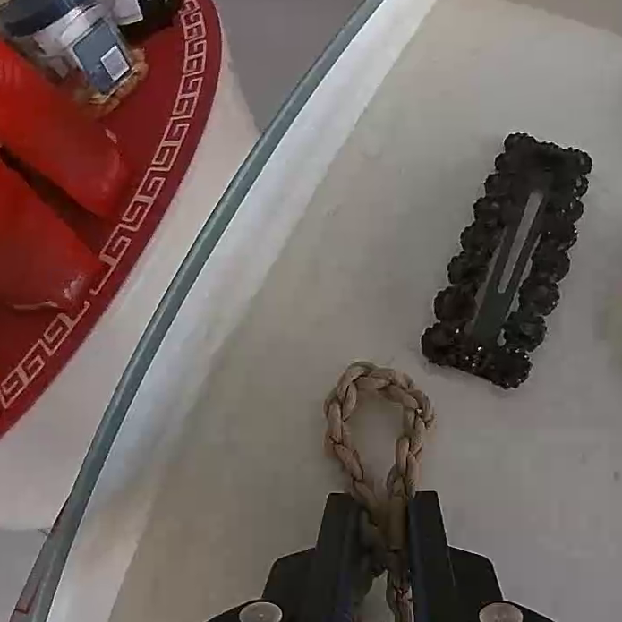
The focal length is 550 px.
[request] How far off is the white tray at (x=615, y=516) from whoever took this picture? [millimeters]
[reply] About 125 mm.
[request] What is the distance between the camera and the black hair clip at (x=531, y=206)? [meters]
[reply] That's 0.144 m.
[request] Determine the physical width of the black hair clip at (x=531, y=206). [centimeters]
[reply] It's about 2.8 cm across.
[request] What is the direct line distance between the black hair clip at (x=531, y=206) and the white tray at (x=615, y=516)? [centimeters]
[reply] Estimated: 8.5 cm.
